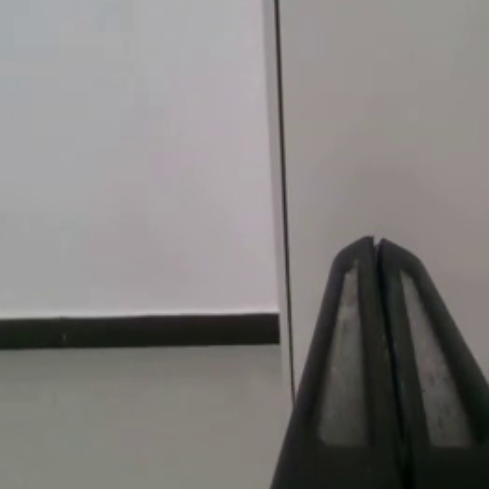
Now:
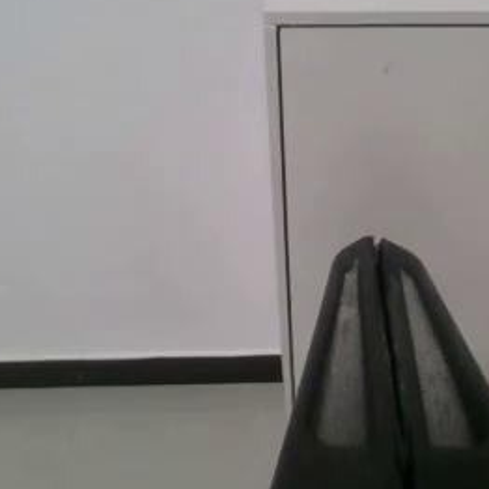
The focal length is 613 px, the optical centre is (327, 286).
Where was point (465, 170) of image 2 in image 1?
[487, 55]
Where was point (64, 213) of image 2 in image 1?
[42, 149]
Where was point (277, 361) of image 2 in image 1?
[274, 320]
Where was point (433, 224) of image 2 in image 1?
[449, 125]
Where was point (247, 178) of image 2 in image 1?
[241, 108]
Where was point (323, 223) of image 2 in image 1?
[325, 120]
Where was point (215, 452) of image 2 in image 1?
[208, 415]
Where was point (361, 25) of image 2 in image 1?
out of view
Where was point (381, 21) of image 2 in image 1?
out of view
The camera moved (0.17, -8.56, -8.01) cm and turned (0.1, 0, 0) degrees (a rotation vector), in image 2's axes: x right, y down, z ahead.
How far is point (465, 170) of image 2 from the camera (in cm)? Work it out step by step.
Same point in image 1: (487, 55)
Lens distortion: small
Corrected for the turn = (487, 55) rotated by (-0.1, 0, 0) degrees = (487, 56)
Shift in y = 56 - 170 = -114 px
Pixels from centre = 56 - 286 = -230 px
Depth = (focal length · move down - pixels from centre · move ahead) / shift = (613 · (-8.56) - (-230) · (-8.01)) / (-114) = (-5247.28 - 1842.3) / (-114) = -7089.58 / (-114) = 62.2 cm
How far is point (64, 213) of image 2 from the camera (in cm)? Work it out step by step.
Same point in image 1: (42, 149)
Lens distortion: small
Corrected for the turn = (42, 149) rotated by (-0.1, 0, 0) degrees = (42, 150)
Shift in y = 150 - 213 = -63 px
Pixels from centre = 150 - 286 = -136 px
Depth = (focal length · move down - pixels from centre · move ahead) / shift = (613 · (-8.56) - (-136) · (-8.01)) / (-63) = (-5247.28 - 1089.36) / (-63) = -6336.64 / (-63) = 100.6 cm
